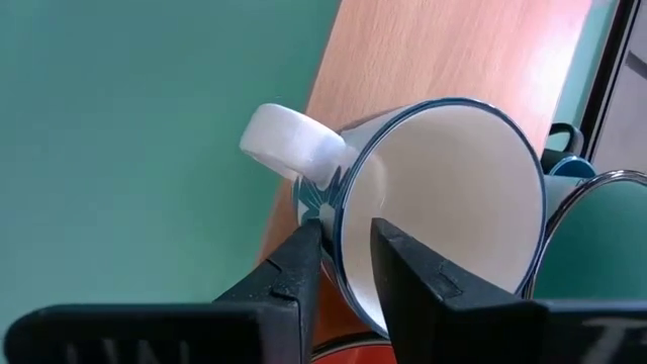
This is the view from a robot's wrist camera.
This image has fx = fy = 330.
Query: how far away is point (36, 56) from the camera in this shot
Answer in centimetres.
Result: It's 26.9 centimetres away.
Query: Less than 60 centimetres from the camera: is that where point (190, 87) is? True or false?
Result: True.
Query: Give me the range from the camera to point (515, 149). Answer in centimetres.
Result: It's about 12.6 centimetres away.
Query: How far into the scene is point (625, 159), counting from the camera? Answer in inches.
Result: About 19.4 inches from the camera.
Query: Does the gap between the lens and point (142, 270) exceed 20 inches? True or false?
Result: False.
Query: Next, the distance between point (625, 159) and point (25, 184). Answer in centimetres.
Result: Estimated: 74.3 centimetres.
